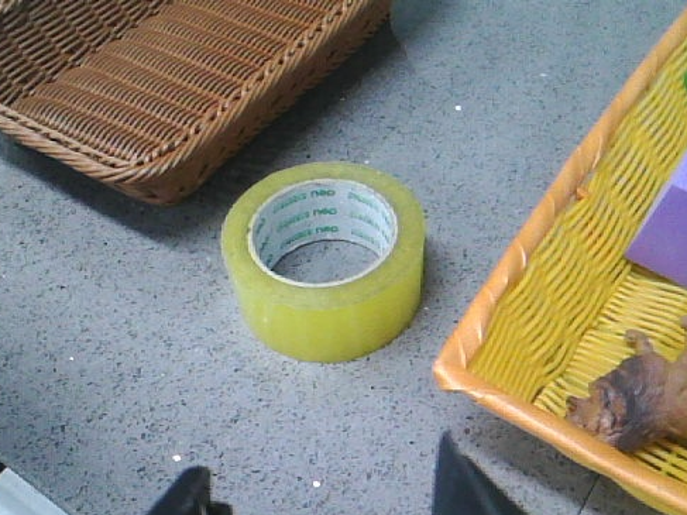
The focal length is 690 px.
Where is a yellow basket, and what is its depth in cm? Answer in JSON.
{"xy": [545, 325], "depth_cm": 33.9}
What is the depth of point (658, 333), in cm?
36.1
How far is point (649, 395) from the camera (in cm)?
30.5
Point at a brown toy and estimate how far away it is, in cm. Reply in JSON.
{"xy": [651, 398], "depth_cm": 30.5}
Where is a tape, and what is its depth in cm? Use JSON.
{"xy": [337, 320], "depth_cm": 35.2}
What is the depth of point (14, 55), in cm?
53.0
